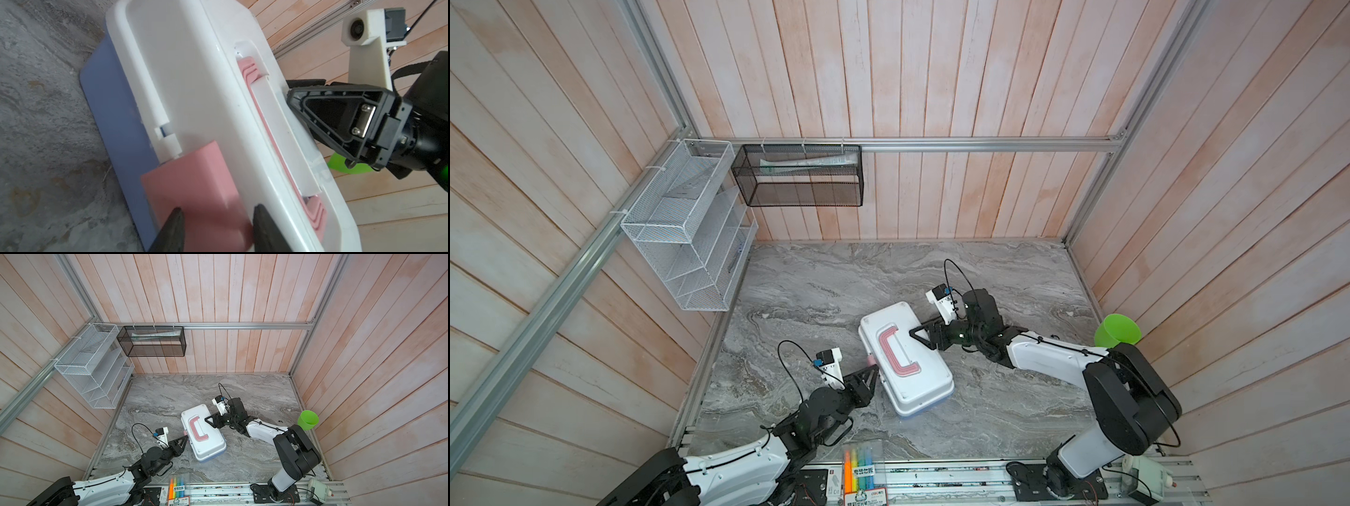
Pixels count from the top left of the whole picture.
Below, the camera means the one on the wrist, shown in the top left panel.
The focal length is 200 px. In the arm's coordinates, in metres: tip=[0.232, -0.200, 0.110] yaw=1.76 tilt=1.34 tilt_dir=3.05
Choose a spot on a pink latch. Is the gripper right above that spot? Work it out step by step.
Pink latch: pixel (197, 197)
Spot straight below the gripper: (217, 218)
Gap right in the image ≈ -0.011 m
Gap up in the image ≈ 0.007 m
Image right, in the arm's axes = (cos(yaw), sin(yaw)) = (cos(1.76), sin(1.76)) = (-0.188, 0.982)
Image up, in the arm's axes = (-sin(yaw), cos(yaw)) = (-0.982, -0.188)
Move = gap right × image right + gap up × image up = -0.011 × (-0.188, 0.982) + 0.007 × (-0.982, -0.188) = (-0.005, -0.012) m
Target = tip + move = (0.232, -0.200) + (-0.005, -0.012) = (0.227, -0.212) m
Length of the move = √((-0.005)² + (-0.012)²) = 0.013 m
Lined up (within 0.02 m)? 0.013 < 0.02, so yes
